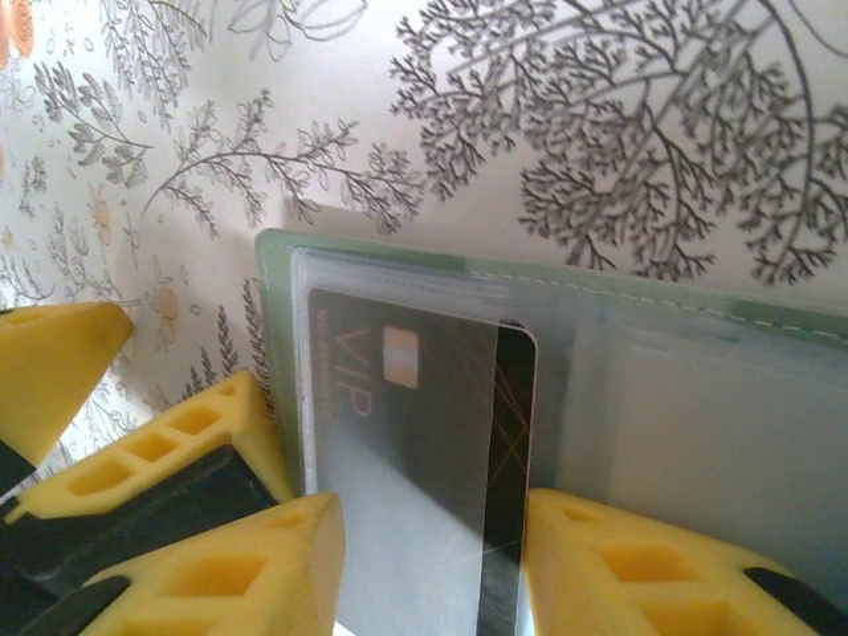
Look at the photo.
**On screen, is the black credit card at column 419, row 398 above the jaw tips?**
yes

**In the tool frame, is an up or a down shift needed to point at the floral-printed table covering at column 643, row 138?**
up

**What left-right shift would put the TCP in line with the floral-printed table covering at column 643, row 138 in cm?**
right: 3.1 cm

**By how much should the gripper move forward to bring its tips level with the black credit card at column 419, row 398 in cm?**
2.2 cm

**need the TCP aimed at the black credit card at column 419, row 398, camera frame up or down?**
up

